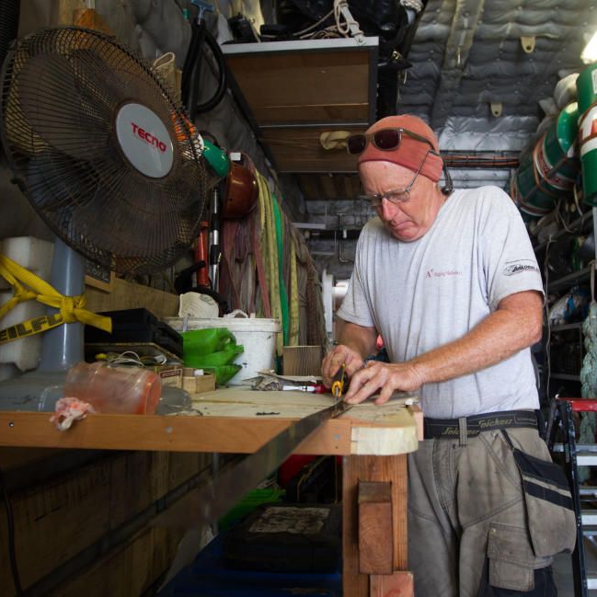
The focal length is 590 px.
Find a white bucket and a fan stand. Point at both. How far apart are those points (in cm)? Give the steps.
White bucket: pixel (245, 337), depth ≈ 189.1 cm
Fan stand: pixel (53, 348), depth ≈ 121.5 cm
Offset in the image plane ≈ 27.5 cm
Depth offset = 189.1 - 121.5 = 67.6 cm
Straight-line distance = √(offset in the image plane² + depth offset²) = √(27.5² + 67.6²) = 73.0 cm
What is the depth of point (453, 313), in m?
1.613
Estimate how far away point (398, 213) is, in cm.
167.9
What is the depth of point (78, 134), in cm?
113.1
